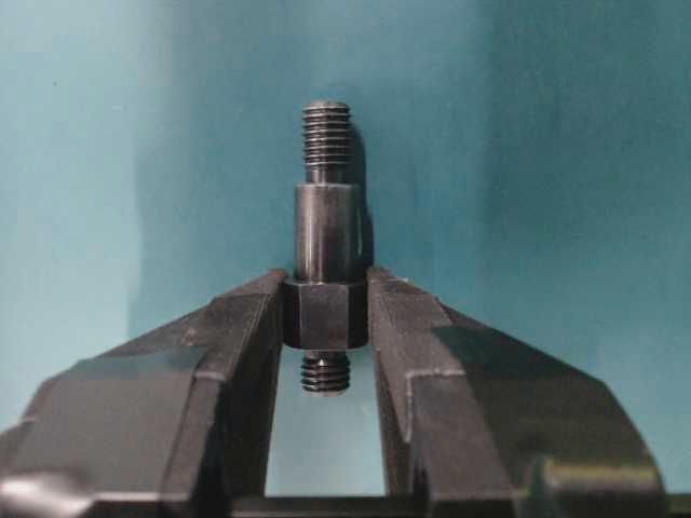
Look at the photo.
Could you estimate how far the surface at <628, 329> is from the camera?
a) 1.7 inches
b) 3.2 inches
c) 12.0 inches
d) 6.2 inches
d)
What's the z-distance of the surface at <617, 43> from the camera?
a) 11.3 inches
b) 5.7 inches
b)
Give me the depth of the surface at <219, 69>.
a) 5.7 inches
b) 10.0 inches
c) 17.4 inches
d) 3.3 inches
a)
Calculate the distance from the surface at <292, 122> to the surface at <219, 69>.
0.7 inches.
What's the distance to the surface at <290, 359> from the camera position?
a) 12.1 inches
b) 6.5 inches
b)
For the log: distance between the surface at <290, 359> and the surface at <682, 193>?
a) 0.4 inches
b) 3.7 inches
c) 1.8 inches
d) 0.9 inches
b)
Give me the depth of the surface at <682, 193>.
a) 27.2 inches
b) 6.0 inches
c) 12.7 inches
b)
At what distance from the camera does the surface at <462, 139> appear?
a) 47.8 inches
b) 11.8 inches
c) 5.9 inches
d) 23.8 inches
c)
